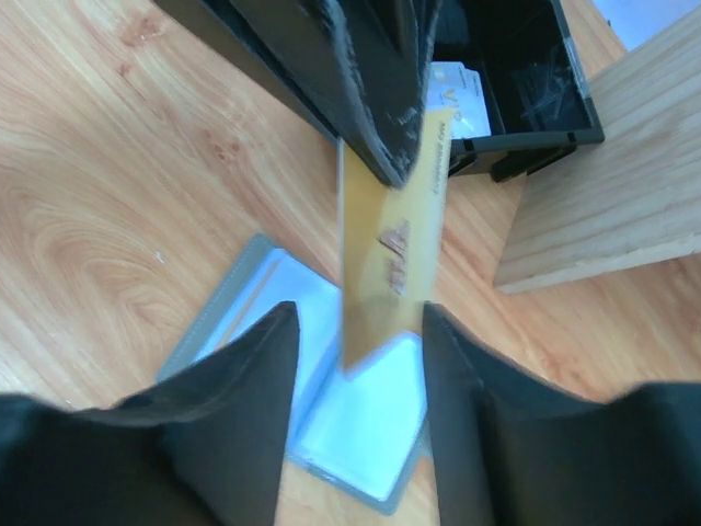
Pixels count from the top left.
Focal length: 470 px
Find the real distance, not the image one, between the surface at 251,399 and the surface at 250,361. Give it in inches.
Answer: I'd say 0.3 inches.
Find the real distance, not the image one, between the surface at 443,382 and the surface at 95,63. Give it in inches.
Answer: I'd say 10.9 inches.
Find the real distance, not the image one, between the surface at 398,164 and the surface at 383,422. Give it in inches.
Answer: I'd say 7.5 inches.
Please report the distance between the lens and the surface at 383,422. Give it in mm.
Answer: That's 278 millimetres.
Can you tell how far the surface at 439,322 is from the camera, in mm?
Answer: That's 129 millimetres.
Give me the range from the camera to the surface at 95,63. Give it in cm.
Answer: The depth is 27.8 centimetres.
